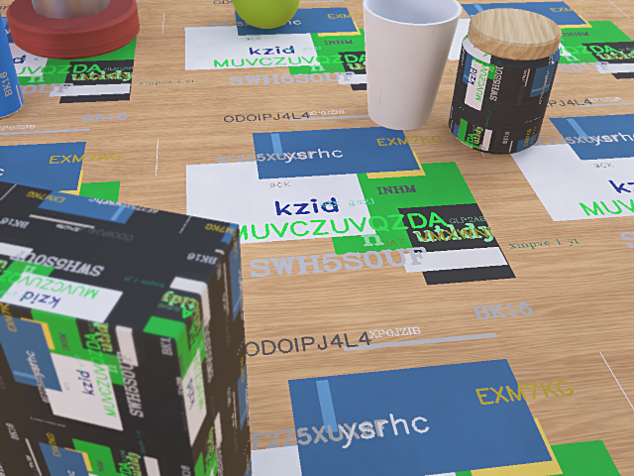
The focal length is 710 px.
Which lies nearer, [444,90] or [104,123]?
[104,123]

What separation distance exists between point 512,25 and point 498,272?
227 millimetres

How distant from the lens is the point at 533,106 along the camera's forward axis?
0.619 m

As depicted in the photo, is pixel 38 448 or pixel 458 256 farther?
pixel 458 256

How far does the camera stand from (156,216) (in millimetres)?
245

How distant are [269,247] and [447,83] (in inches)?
12.85

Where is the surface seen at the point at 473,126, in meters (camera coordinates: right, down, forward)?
(0.141, -0.101, 0.639)

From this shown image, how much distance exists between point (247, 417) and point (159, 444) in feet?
0.248

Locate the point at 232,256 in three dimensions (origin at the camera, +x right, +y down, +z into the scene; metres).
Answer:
(-0.029, 0.006, 0.243)

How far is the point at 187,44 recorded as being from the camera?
0.812 meters

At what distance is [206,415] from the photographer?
246mm

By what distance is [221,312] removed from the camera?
24.2cm

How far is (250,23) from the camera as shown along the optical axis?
0.833m

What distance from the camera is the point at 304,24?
865 mm

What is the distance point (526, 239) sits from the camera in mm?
558

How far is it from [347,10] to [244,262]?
494 millimetres

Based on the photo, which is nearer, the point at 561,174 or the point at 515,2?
the point at 561,174
